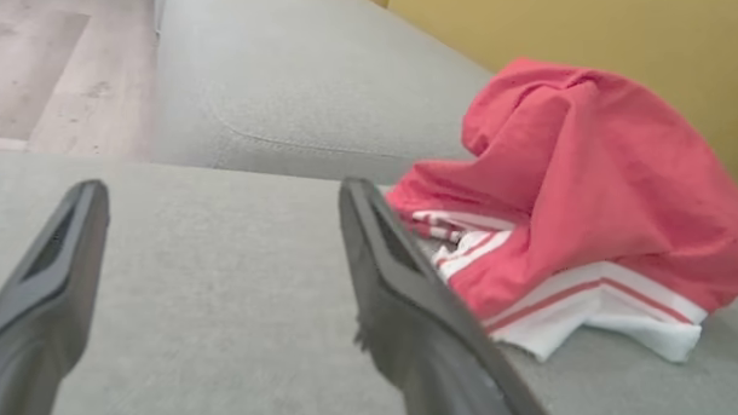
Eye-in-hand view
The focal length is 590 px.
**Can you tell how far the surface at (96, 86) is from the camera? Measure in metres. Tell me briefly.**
Measured from the camera, the surface at (96, 86) is 1.450 m away.

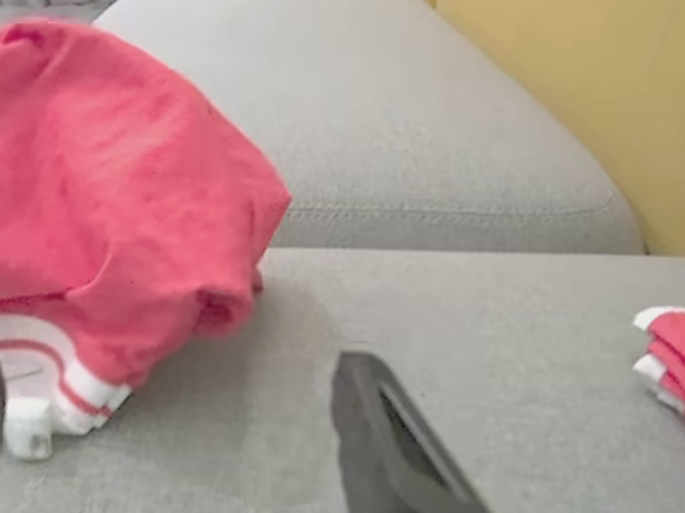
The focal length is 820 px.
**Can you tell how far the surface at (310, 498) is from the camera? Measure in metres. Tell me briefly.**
Measured from the camera, the surface at (310, 498) is 0.251 m away.

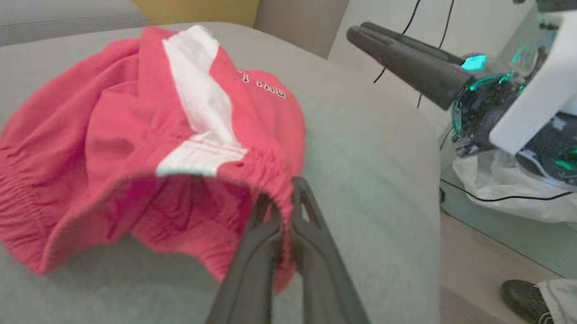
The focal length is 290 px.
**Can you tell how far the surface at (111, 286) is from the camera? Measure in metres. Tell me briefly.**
Measured from the camera, the surface at (111, 286) is 0.134 m away.

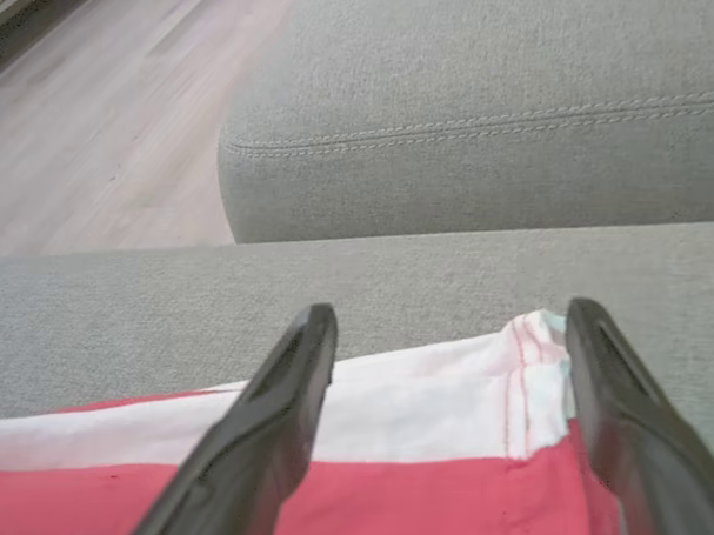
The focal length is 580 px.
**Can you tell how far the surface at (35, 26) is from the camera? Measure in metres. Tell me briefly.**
Measured from the camera, the surface at (35, 26) is 2.389 m away.

